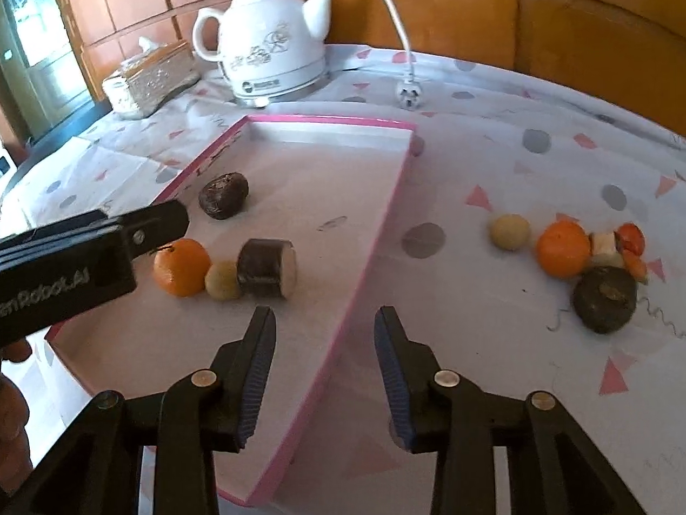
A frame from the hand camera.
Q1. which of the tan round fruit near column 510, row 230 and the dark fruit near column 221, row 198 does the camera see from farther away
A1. The dark fruit lies farther out.

